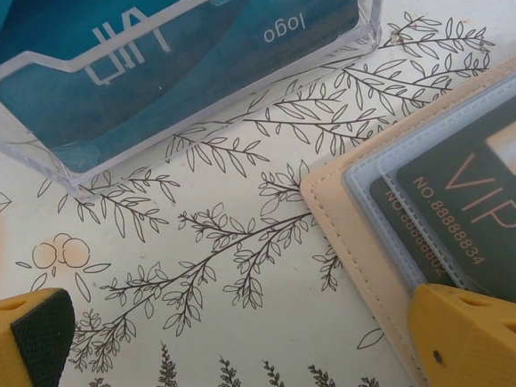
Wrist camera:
Reading the camera's view from left to right, is the gripper reached after the dark VIP card @ (x=477, y=195)? Format: JSON
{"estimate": "no"}
For a grab at the centre of this view, which way would the grab be too far relative to the flat tan bifold card holder @ (x=348, y=228), right or left? Format: JSON
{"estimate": "left"}
